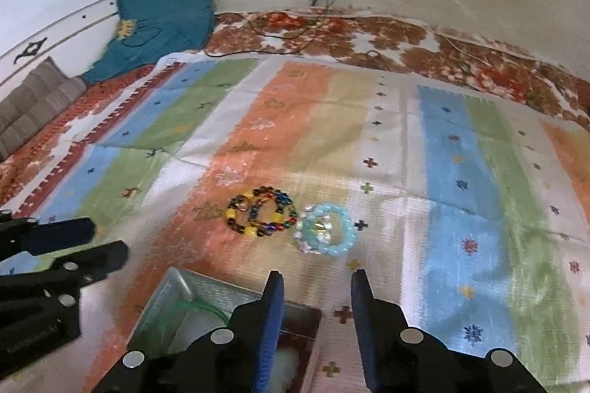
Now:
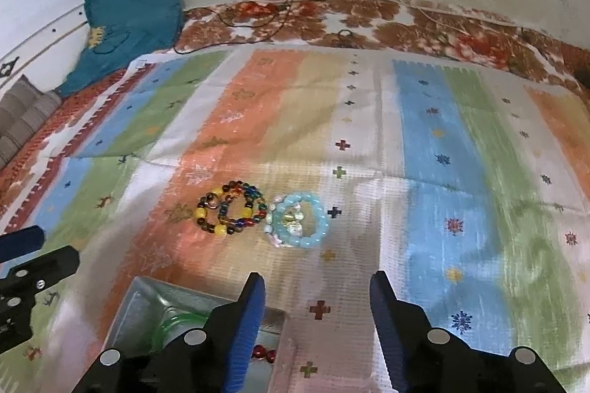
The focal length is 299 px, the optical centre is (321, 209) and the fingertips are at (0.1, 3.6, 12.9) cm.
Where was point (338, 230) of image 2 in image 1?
[363, 242]
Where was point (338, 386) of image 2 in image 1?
[358, 386]
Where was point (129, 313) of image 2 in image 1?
[159, 303]
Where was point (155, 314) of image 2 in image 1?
[182, 306]
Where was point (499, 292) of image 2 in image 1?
[507, 310]
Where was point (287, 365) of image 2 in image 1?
[310, 364]
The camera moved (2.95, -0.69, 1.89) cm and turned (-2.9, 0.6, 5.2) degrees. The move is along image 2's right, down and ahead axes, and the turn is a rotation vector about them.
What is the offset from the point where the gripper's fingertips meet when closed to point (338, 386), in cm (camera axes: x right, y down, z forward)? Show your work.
Same point in image 1: (358, 386)
Lens distortion: too large to triangulate
Estimated depth ~ 21.1 cm
Right of the camera ~ 1.3 cm
Down from the camera ~ 14.3 cm
From the fingertips = (right, down, depth) - fingertips = (1.3, 14.3, 21.1) - (0.1, 3.6, 12.9) = (1.2, 10.7, 8.2) cm
Is that point where the fingertips would close? no
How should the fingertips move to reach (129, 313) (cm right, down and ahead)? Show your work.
Same point in image 1: (159, 303)
Lens distortion: too large to triangulate
Estimated depth ~ 20.4 cm
Right of the camera ~ -16.3 cm
Down from the camera ~ 8.8 cm
From the fingertips = (right, down, depth) - fingertips = (-16.3, 8.8, 20.4) - (0.1, 3.6, 12.9) = (-16.4, 5.2, 7.5) cm
Is that point where the fingertips would close? no
